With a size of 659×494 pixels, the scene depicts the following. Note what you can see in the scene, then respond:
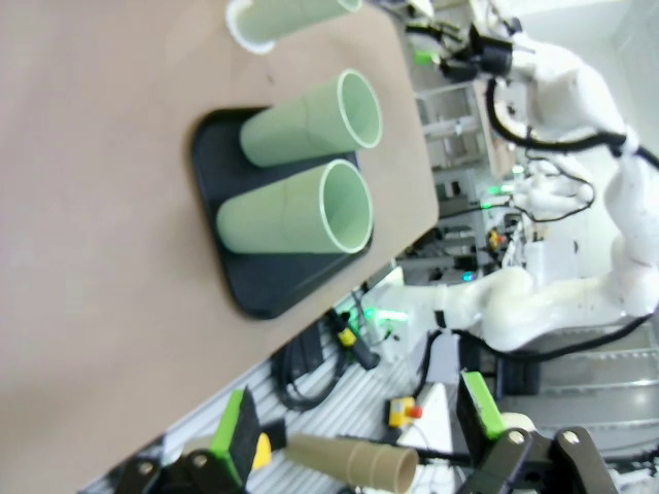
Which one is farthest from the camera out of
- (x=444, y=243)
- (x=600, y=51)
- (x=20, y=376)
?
(x=600, y=51)

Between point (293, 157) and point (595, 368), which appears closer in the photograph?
point (293, 157)

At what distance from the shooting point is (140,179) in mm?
338

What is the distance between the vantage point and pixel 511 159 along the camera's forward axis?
225.3cm

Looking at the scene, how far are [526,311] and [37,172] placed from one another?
33.37 inches

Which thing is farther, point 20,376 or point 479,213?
point 479,213

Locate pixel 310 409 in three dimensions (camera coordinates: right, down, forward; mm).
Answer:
(-40, 323, 731)

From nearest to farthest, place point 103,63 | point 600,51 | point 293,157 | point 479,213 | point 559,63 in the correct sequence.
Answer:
point 103,63, point 293,157, point 559,63, point 479,213, point 600,51

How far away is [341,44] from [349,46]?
1.15 inches

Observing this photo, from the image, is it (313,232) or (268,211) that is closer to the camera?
(313,232)

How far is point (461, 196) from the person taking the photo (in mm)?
2290

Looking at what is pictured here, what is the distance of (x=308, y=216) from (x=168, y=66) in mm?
249

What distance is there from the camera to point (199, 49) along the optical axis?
0.395 m

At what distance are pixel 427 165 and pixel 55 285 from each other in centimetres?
92.0

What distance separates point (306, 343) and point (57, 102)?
1.959 ft

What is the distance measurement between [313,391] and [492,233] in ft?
5.865

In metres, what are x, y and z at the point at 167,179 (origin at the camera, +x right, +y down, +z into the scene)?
(-0.171, -0.077, 0.363)

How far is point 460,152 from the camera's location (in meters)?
3.720

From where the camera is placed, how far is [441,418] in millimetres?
1162

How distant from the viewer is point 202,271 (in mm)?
394

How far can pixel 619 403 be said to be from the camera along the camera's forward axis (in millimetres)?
2282

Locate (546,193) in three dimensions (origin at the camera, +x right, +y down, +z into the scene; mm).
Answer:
(1193, -327, 1810)

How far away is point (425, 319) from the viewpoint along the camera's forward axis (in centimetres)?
89.1
